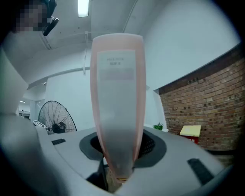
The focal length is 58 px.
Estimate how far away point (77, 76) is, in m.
0.951
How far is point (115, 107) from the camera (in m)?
0.053
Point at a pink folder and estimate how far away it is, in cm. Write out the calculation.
Position in the image: (116, 126)
Edges: (92, 108), (145, 108)
Size in the image = 145 - 92 = 53 px
Actual size: about 5.3 cm
Depth = focal length * actual size / size in the image = 58 * 5.3 / 53 = 5.8 cm
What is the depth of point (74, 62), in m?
0.946
